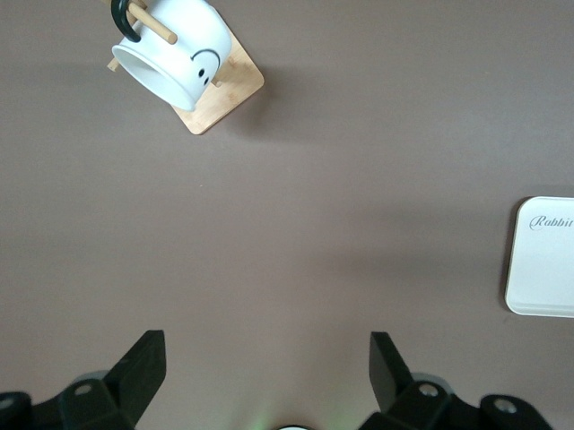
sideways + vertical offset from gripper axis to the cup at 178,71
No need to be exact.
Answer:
You'd move 10 cm to the left and 19 cm up.
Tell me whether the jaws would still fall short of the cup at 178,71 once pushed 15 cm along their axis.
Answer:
Yep.
